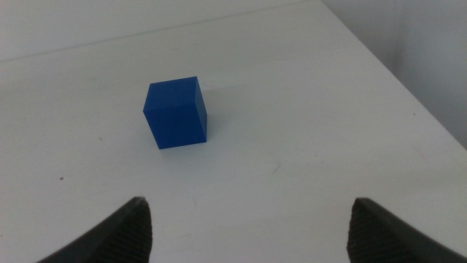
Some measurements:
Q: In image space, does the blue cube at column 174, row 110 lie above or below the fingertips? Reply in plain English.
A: The blue cube at column 174, row 110 appears above the fingertips in the picture.
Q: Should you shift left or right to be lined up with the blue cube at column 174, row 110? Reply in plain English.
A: With respect to the fingers, the blue cube at column 174, row 110 is located on the left.
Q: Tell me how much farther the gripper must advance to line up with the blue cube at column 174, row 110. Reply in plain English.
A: The approach-axis offset between the TCP and the blue cube at column 174, row 110 is 198 millimetres.
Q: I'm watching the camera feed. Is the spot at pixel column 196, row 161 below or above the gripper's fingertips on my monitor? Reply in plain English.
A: The spot at pixel column 196, row 161 appears above the gripper's fingertips in the shot.
